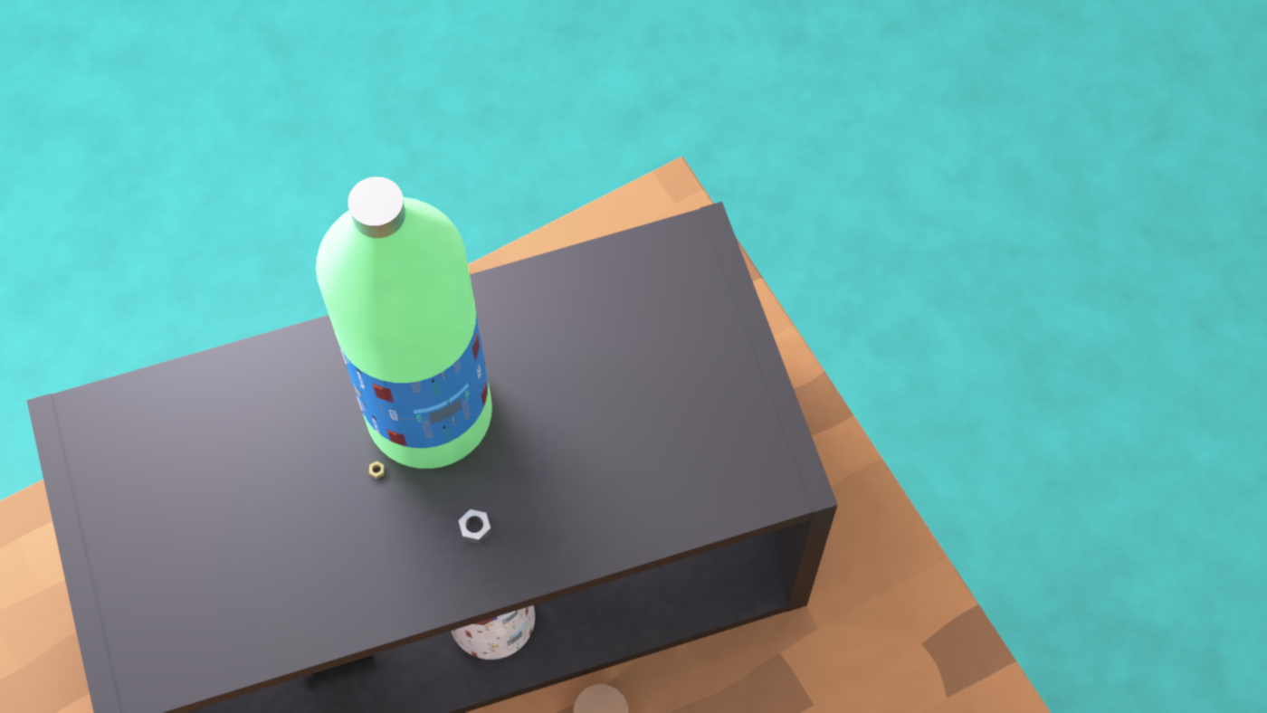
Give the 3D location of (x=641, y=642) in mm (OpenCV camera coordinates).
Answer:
(6, 225, 1536)

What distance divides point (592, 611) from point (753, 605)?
12.7cm

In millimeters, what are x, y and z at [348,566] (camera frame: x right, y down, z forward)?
(-192, 142, 1317)

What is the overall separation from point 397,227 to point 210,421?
0.340m

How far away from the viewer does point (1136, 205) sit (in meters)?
2.488

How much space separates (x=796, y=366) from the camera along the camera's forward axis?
5.403 ft

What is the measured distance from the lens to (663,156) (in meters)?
2.515

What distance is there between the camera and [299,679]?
4.999 ft

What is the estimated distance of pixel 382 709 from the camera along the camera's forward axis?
4.969 ft

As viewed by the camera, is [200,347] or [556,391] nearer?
[556,391]

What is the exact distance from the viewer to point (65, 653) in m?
1.549

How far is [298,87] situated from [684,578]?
1225 mm

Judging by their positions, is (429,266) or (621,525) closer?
(429,266)

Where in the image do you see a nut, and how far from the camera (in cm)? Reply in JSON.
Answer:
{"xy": [472, 518], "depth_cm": 132.5}

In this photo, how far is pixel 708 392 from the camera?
136.8 cm

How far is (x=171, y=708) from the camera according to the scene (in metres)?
1.280

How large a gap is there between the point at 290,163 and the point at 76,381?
0.387 m
